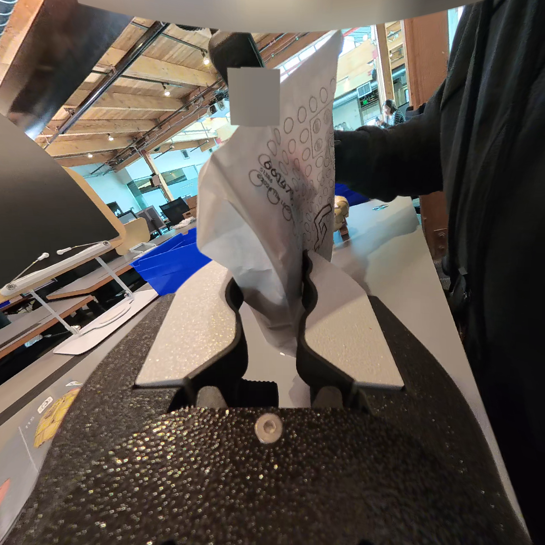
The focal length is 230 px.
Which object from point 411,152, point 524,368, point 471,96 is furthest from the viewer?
point 411,152

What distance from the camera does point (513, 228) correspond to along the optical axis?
14.3cm

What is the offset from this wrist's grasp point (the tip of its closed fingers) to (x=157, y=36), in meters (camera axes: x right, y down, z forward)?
(-1.540, -3.143, 2.910)

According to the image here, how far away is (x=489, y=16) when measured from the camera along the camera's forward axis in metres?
0.171

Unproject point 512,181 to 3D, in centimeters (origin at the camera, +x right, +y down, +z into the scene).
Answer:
(14.8, -5.6, 14.1)

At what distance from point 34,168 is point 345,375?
79.8cm

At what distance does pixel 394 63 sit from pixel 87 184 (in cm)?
660.5

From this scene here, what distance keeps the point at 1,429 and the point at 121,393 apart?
18.51 inches

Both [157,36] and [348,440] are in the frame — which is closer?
[348,440]

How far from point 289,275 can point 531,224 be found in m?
0.147

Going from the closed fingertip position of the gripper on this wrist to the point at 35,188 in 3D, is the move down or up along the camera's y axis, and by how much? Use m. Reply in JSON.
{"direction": "up", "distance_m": 0.182}

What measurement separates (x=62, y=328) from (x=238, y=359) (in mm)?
1863

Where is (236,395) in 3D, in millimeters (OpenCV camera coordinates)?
(-32, 110, 204)

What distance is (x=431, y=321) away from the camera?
8.48 inches

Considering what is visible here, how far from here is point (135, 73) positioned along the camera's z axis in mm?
3947

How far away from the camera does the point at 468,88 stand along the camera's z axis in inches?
7.41

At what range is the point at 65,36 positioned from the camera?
206.7 centimetres

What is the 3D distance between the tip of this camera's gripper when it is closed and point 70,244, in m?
0.617

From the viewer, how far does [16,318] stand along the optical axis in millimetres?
2518

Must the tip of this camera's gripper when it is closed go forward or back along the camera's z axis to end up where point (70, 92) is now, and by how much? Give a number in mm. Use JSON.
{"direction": "forward", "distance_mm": 2261}

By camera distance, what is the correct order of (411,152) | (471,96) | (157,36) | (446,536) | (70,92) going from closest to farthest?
(446,536) → (471,96) → (411,152) → (70,92) → (157,36)

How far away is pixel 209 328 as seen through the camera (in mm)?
77

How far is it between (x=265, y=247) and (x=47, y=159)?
77.2 centimetres

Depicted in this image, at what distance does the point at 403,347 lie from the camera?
7.2 cm

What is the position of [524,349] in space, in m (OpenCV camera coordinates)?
(0.157, 0.048, 0.142)

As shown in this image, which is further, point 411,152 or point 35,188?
point 35,188

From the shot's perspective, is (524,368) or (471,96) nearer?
(524,368)
